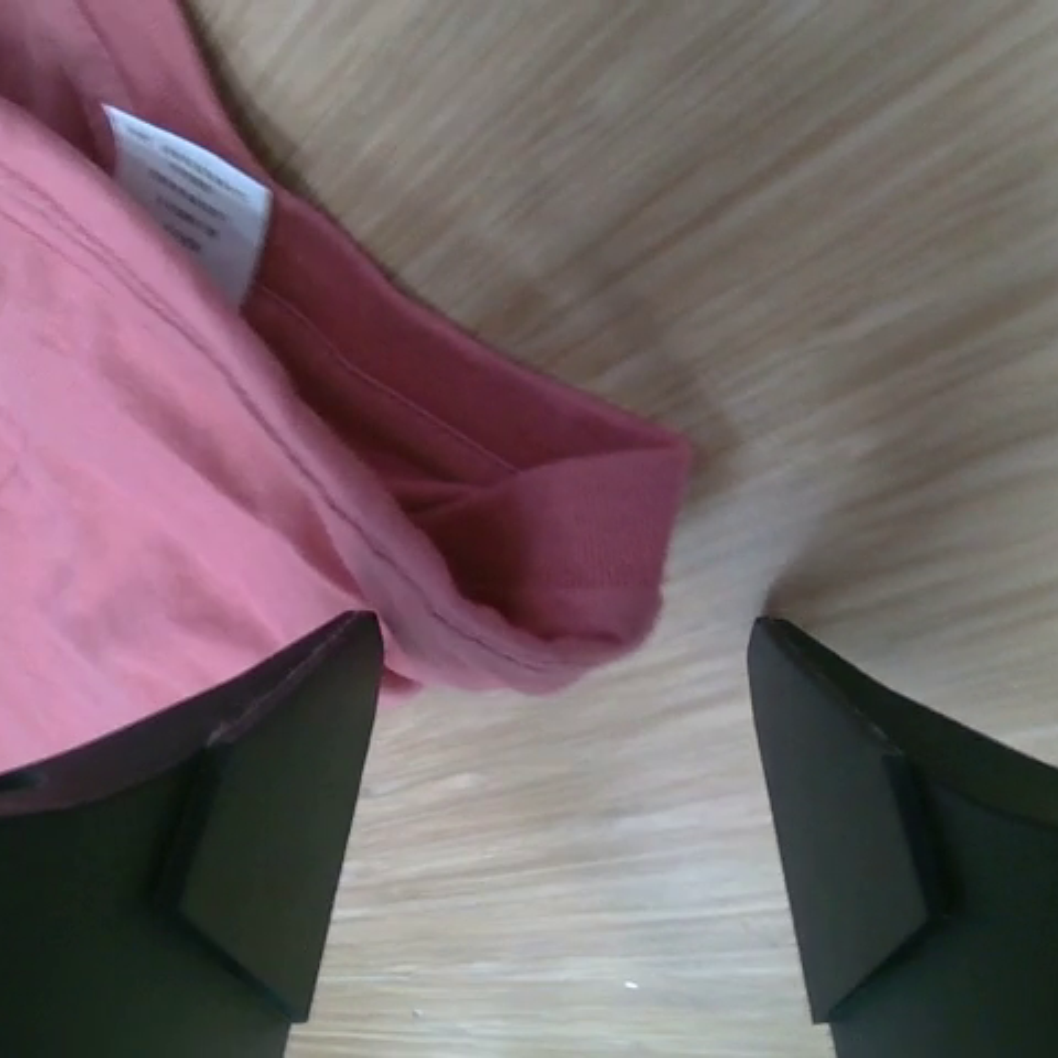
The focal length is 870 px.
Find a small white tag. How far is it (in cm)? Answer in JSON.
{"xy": [192, 192], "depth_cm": 13.9}
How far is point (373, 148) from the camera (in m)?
0.132
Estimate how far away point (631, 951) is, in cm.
22.8
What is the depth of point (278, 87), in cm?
13.3
